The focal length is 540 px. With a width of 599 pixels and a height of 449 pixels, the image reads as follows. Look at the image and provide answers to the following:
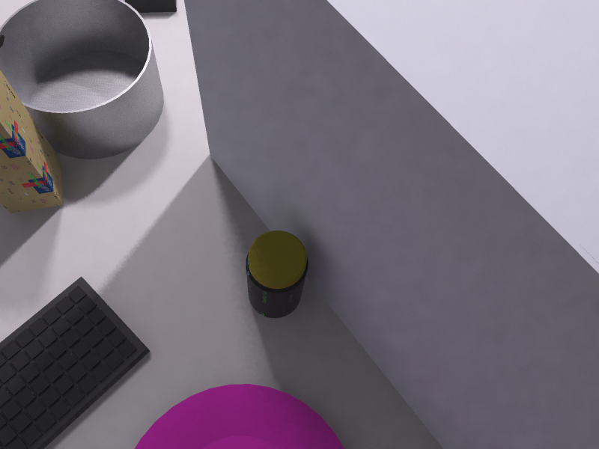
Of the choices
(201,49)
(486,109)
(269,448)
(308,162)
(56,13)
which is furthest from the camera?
(56,13)

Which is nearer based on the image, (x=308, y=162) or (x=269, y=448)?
(x=308, y=162)

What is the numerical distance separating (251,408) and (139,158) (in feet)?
1.24

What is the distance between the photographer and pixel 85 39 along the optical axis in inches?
31.95

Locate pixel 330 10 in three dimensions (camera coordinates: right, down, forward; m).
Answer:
(0.019, -0.128, 0.324)

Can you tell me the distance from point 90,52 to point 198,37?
37.5 cm

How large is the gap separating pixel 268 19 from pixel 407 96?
144mm

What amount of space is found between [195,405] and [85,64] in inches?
20.94

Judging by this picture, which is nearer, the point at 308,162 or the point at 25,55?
the point at 308,162

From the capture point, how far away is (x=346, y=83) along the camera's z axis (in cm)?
35.7

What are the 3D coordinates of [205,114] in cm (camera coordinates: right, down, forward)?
(-11.7, -13.8, 67.7)

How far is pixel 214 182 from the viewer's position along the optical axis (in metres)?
0.76

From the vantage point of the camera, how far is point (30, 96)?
0.79 meters

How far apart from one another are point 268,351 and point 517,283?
40.6 centimetres

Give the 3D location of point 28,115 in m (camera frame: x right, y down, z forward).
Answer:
(-0.325, -0.131, 0.653)

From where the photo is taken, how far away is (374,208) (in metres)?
0.43

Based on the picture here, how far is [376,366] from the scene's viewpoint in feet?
2.21

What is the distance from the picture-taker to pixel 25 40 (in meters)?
0.75

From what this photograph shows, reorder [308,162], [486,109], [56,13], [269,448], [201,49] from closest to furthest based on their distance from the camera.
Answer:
[486,109] → [308,162] → [201,49] → [269,448] → [56,13]

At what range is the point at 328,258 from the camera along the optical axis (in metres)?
0.60

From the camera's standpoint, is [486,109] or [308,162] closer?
[486,109]

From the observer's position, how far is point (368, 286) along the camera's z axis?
21.28 inches

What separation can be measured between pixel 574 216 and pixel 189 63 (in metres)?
0.69
